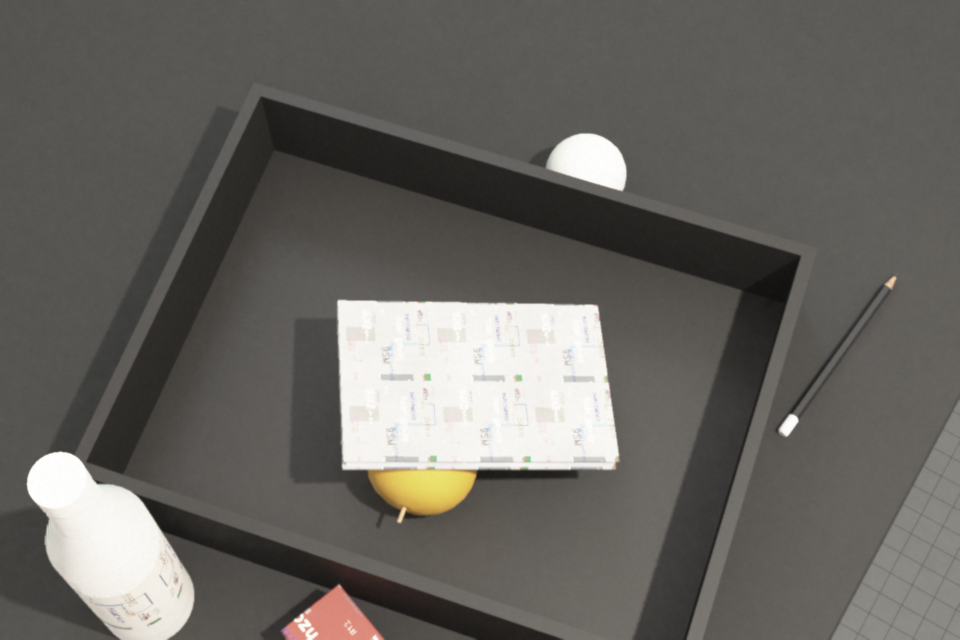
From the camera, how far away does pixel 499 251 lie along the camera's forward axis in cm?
113.9

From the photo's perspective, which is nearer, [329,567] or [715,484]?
[329,567]

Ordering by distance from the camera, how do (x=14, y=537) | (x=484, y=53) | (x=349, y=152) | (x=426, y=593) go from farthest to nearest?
(x=484, y=53) → (x=349, y=152) → (x=14, y=537) → (x=426, y=593)

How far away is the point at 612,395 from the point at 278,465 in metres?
0.229

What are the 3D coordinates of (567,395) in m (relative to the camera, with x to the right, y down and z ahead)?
(0.056, 0.048, 1.025)

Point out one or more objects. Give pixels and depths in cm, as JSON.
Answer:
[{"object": "pencil", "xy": [836, 358], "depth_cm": 109.6}, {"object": "book", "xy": [473, 386], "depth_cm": 101.8}]

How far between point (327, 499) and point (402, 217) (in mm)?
216

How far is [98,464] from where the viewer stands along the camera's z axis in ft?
3.357

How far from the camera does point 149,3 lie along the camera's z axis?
1238 millimetres

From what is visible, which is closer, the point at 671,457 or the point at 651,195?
the point at 671,457

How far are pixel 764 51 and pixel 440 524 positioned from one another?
0.440 meters

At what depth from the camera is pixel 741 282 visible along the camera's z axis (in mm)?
1113

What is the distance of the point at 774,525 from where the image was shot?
3.459ft

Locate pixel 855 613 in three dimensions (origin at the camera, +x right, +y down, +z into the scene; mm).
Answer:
(446, 349, 1916)

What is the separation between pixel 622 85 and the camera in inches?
47.23

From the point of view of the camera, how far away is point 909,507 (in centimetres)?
197.0

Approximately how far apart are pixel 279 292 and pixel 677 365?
281 mm

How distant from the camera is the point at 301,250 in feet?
3.747
